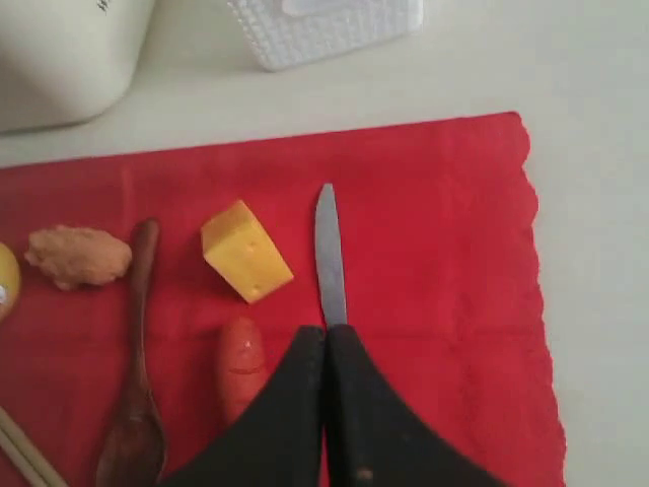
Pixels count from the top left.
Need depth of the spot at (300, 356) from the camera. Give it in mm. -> 98 millimeters
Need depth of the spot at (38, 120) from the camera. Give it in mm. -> 409 millimeters
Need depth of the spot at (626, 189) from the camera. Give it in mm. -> 280 millimeters
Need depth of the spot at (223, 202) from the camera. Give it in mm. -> 336 millimeters
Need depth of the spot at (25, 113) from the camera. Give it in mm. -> 400 millimeters
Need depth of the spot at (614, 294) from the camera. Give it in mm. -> 259 millimeters
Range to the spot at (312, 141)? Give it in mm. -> 333 millimeters
